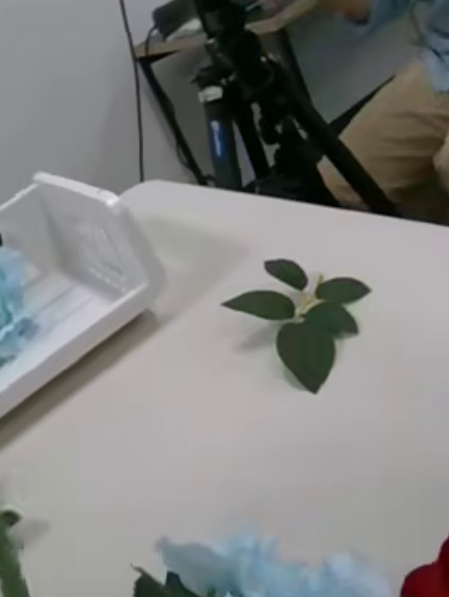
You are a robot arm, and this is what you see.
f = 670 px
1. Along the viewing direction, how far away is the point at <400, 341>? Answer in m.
0.485 metres, roughly.
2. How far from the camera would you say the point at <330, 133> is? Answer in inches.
Roughly 48.9 inches from the viewpoint.
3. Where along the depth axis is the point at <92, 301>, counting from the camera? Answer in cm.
74.7 centimetres from the camera.
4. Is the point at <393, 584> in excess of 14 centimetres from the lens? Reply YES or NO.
YES.
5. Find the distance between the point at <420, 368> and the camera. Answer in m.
0.453 metres or so.
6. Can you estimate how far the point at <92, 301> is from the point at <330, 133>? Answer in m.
Approximately 0.670 metres.
